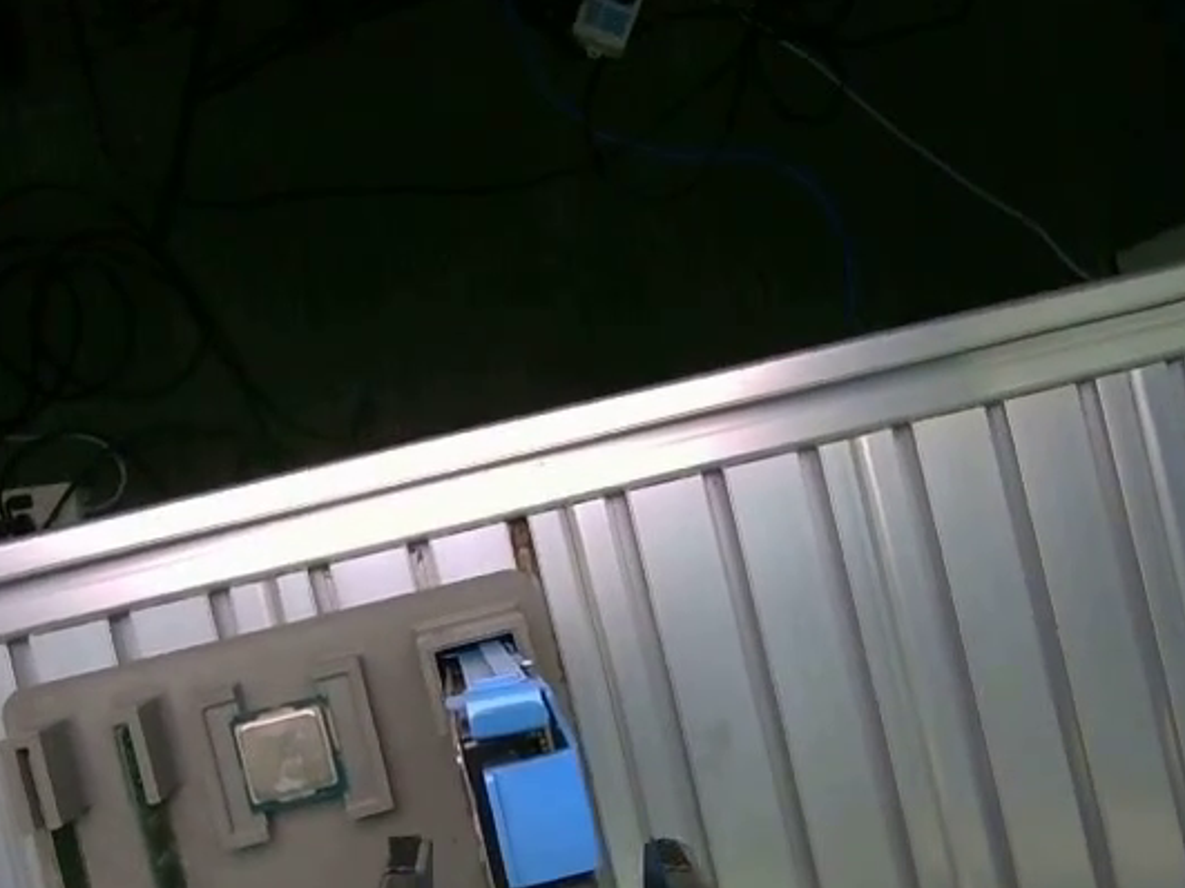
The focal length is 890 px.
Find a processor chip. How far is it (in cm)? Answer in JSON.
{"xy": [286, 744], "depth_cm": 32.1}
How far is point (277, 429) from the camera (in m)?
1.164
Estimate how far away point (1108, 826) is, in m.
0.354
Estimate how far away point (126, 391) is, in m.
1.160
